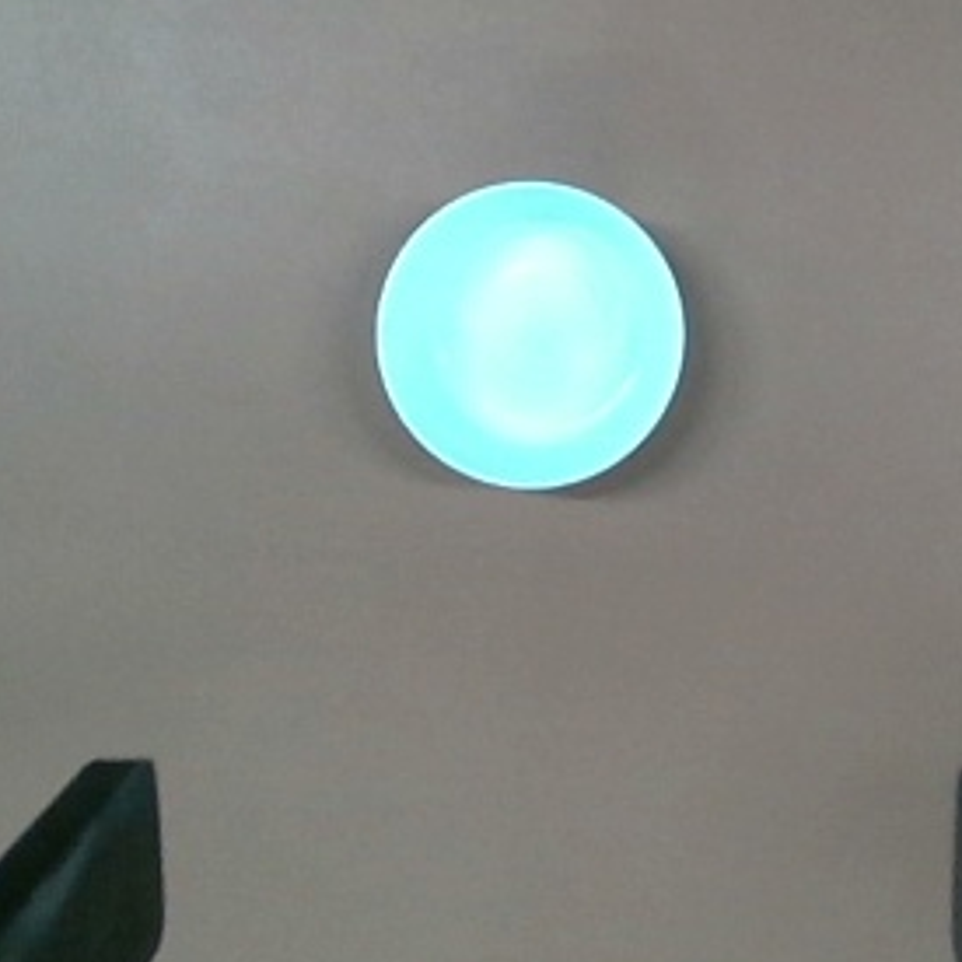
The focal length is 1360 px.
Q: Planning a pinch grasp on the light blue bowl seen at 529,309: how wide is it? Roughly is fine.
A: I'd put it at 12 cm.
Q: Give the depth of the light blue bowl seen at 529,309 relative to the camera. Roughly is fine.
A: It's 57 cm away.
